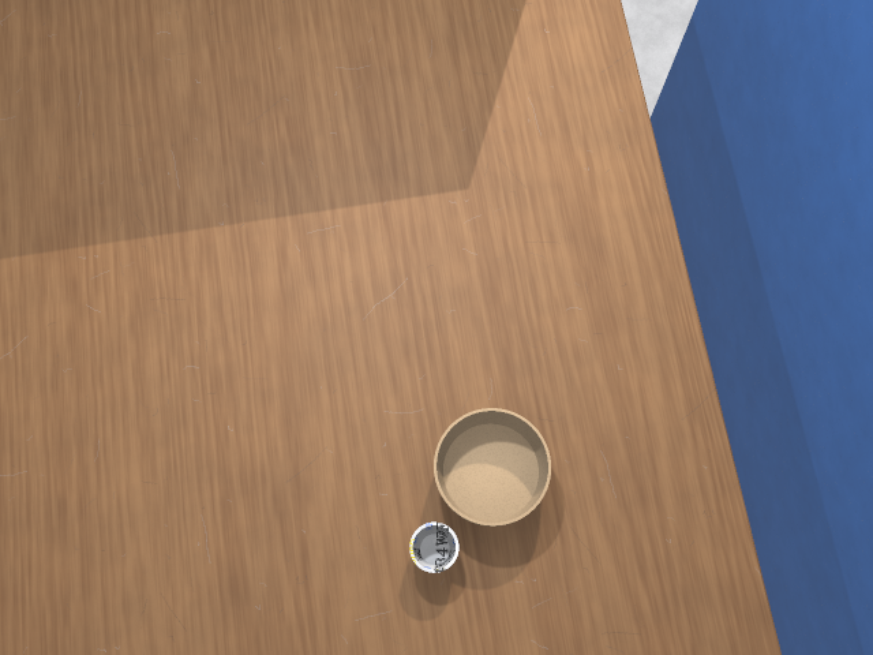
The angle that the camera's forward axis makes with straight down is 16 deg.
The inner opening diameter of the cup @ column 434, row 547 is 39 mm.
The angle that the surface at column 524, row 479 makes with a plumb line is 90 deg.
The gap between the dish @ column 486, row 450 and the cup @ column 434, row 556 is 14 mm.
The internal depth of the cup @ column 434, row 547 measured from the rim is 30 mm.
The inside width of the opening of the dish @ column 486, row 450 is 104 mm.
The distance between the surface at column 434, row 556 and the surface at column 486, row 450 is 111 mm.
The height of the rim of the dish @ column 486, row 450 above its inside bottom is 37 mm.
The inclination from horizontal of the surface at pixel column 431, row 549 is 0 deg.
